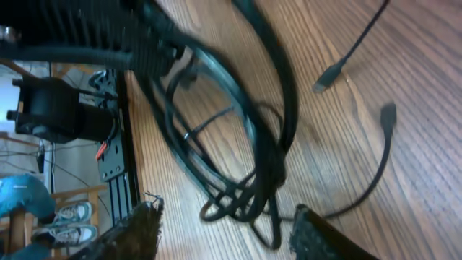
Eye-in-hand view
The horizontal and vertical correction to target the small plug at pixel (328, 78) is 11.8 cm to the right and 0.9 cm up.
In the gripper's forward direction, the gap from the tips to the small plug at pixel (328, 78) measures 21.2 cm.
